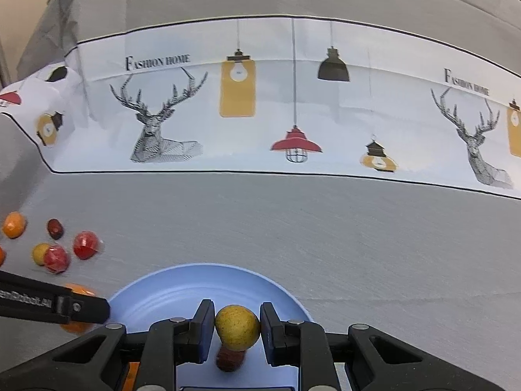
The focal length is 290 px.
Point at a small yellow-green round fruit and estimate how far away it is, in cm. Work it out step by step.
Location: (236, 324)
Edge pixels: (231, 305), (245, 350)
Size in the image = sqrt((245 - 231)^2 + (350 - 305)^2) = 47 px
True size ≈ 2.2 cm
Distance from the camera = focal length * true size / size in the image = 290 * 2.2 / 47 = 13.6 cm
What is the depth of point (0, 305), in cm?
8.9
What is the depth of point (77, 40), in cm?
42.1
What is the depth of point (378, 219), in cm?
33.2
